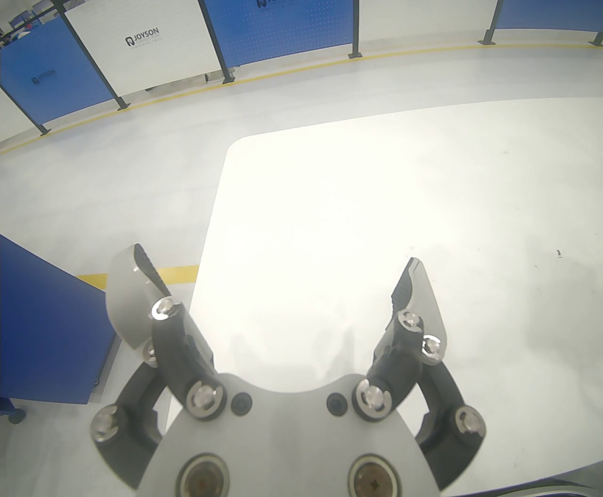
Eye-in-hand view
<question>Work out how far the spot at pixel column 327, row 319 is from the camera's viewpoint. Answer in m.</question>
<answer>0.259</answer>
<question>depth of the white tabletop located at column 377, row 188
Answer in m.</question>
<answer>0.370</answer>
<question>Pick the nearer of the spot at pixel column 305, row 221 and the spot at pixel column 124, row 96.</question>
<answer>spot at pixel column 305, row 221</answer>
